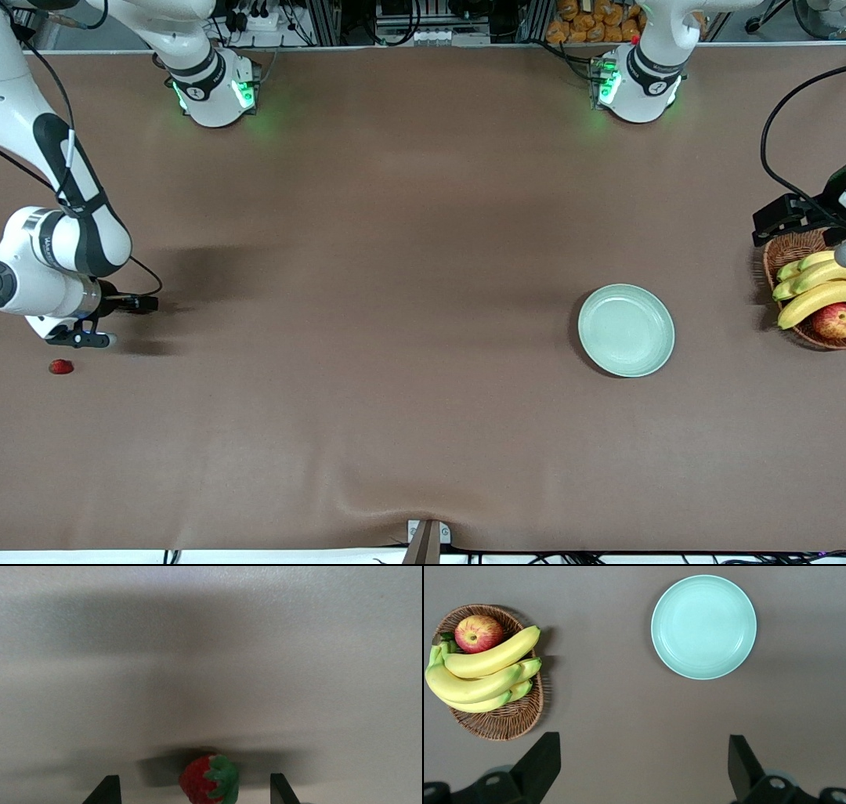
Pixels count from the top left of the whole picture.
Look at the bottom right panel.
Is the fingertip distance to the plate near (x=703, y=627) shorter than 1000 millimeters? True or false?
True
